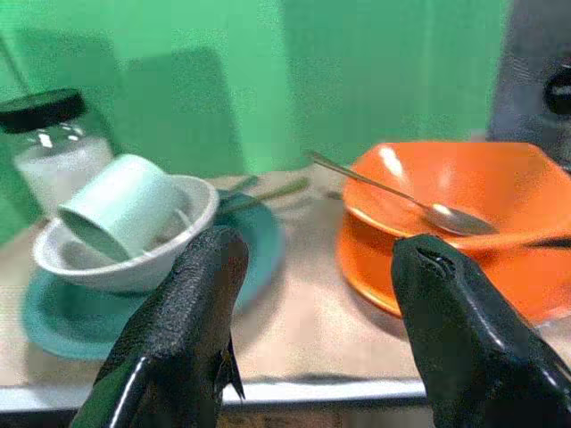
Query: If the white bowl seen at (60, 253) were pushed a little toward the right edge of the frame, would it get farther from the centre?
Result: No
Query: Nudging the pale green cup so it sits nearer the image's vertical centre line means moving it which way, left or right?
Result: Right
